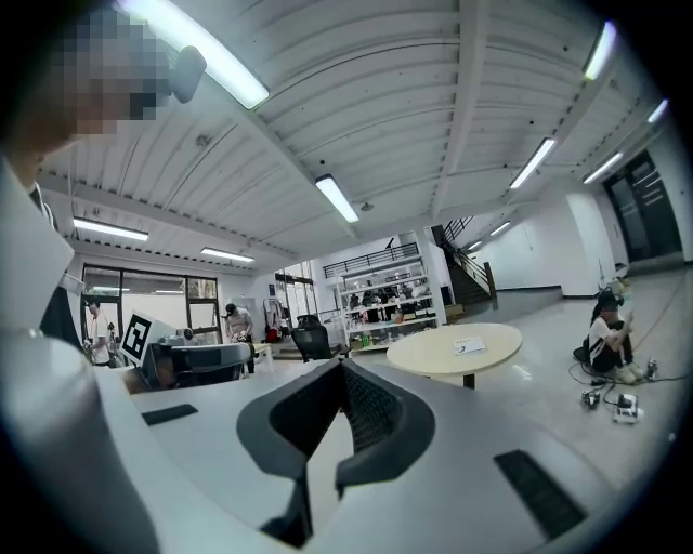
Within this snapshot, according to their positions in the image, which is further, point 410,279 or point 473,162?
point 410,279

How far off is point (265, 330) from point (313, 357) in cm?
423.7

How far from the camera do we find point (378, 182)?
227.6 cm

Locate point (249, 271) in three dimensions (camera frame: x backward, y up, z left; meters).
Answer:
(-5.060, 0.332, 3.139)

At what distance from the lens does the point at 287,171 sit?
1762 millimetres

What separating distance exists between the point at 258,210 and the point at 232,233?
88.7 centimetres

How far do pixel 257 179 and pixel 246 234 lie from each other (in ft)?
5.13

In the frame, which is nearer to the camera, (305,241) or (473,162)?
(473,162)

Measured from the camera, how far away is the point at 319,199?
2215mm

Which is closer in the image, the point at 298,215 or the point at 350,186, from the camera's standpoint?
the point at 350,186

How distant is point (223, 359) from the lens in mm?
168

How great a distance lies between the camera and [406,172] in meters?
2.11

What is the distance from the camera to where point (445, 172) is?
6.472 ft

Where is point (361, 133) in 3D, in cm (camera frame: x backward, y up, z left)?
(-140.2, 159.0, -19.7)

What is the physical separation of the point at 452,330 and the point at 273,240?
373.3 cm

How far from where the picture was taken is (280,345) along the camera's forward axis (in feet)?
15.11

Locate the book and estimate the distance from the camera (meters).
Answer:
[469, 346], 0.838 meters

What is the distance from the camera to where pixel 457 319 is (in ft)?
11.04
